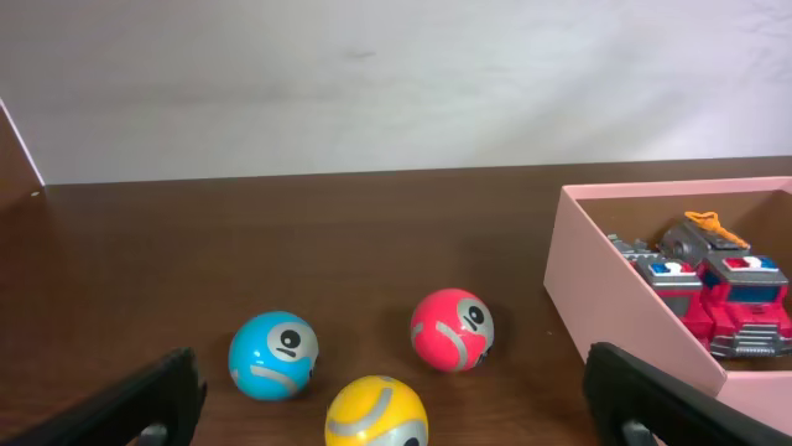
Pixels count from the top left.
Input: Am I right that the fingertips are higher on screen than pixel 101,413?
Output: Yes
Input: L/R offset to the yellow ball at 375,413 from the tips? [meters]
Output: Left by 0.011m
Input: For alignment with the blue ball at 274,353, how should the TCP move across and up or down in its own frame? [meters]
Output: Left by 0.076m; down by 0.111m
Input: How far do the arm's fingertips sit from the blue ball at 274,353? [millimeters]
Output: Approximately 179mm
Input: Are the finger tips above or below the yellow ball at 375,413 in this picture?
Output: Above
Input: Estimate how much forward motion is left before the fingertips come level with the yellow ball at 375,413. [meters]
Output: Approximately 0.074m
